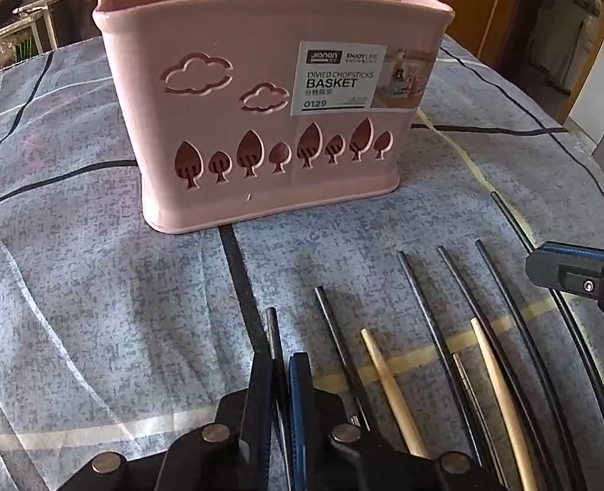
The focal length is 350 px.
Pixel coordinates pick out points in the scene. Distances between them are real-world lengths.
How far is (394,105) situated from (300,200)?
0.068 metres

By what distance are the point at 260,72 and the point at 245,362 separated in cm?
11.0

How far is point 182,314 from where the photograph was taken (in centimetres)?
13.6

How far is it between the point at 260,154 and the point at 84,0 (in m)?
1.369

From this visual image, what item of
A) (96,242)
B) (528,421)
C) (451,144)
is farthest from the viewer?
(451,144)

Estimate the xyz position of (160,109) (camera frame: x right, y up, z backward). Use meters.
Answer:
(-0.052, 0.052, -0.119)

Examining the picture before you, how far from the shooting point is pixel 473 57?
403 mm

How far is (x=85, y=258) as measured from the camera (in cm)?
14.7

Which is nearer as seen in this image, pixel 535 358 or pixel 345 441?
pixel 345 441

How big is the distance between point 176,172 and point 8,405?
128 mm

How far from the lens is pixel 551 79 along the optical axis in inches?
102.22

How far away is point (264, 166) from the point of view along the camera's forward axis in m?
0.161

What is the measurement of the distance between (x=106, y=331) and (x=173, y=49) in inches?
4.40

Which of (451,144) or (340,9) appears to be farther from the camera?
(451,144)

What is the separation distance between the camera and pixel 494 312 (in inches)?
6.02

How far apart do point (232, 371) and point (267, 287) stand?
40 millimetres

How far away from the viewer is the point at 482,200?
20.1 centimetres

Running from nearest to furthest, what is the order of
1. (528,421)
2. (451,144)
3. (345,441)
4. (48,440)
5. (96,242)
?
(345,441) < (48,440) < (528,421) < (96,242) < (451,144)

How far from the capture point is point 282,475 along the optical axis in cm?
10.3

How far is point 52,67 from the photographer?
29.2cm

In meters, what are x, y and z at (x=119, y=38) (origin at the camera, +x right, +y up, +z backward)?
(-0.058, 0.070, -0.091)

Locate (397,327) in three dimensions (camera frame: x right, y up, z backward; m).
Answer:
(0.041, -0.035, -0.144)

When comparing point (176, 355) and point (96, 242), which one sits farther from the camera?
point (96, 242)
